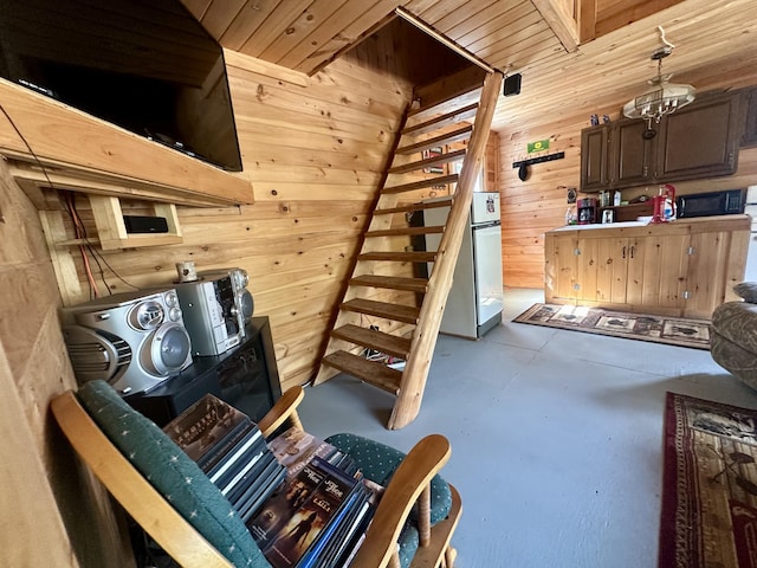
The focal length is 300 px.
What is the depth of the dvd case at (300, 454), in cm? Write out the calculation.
Opposite edges: (286, 474), (332, 446)
Real size ≈ 17.5 cm
Size in pixels = sqrt((332 - 286)^2 + (474 - 446)^2) = 54 px
Depth = focal length * real size / size in pixels = 300 * 17.5 / 54 = 97.2 cm
